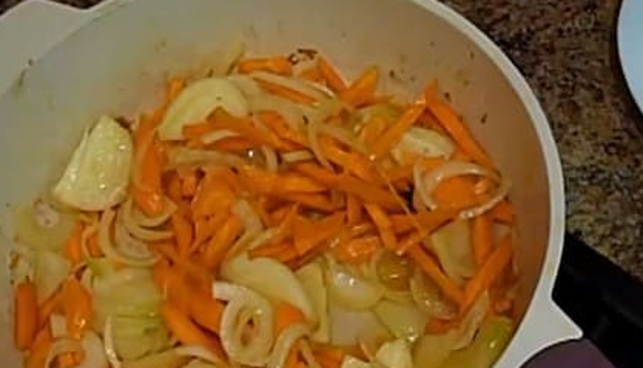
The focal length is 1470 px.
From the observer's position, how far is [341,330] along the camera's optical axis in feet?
2.47

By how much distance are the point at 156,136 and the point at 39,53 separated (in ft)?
0.26

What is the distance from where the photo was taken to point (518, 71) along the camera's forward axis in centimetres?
81

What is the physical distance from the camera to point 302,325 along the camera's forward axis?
28.6 inches

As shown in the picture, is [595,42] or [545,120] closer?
[545,120]

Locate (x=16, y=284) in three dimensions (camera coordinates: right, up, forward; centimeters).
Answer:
(-16, -5, 78)

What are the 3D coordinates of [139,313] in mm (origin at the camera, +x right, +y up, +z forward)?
(-93, -66, 757)

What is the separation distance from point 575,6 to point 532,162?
6.6 inches

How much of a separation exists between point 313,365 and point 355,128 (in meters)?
0.15

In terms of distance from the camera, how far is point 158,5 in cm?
80

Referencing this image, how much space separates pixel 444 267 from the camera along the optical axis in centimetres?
74

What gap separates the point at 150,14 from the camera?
2.64 ft

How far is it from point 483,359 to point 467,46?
6.8 inches

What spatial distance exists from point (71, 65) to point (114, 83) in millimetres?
36

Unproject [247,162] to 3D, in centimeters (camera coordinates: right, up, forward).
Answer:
(-4, 1, 80)

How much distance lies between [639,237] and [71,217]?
307 millimetres

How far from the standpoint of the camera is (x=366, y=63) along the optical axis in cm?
84

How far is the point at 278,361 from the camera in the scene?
71 cm

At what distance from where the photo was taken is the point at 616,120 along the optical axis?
2.70 feet
